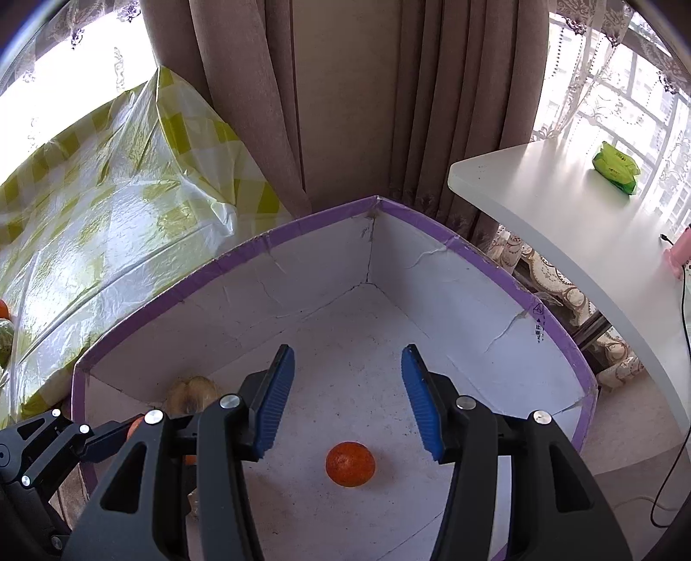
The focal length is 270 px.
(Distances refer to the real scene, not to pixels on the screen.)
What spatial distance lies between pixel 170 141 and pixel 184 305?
0.20m

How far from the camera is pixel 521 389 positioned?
0.602 ft

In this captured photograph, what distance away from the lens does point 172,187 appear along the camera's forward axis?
10.22 inches

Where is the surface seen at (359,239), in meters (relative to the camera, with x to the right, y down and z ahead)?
(0.011, -0.044, 0.248)

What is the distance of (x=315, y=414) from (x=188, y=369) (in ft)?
0.42

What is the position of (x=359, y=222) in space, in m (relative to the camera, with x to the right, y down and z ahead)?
(0.010, -0.057, 0.230)

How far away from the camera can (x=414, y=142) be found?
62.4cm

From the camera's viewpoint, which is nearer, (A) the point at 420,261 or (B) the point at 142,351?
(B) the point at 142,351

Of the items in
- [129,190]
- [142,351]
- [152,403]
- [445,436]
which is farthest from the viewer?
[129,190]

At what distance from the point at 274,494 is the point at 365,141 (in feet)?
2.46

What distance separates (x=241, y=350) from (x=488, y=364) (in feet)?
0.78

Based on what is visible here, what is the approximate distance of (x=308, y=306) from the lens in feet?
0.89

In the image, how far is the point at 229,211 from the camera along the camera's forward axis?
0.720 feet

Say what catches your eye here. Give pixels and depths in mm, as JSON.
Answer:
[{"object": "small orange", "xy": [350, 463], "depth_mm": 165}]

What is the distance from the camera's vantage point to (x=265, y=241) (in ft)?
0.63

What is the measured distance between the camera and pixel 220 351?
229 mm

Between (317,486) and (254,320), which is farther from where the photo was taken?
(254,320)

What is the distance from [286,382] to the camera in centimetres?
10.5
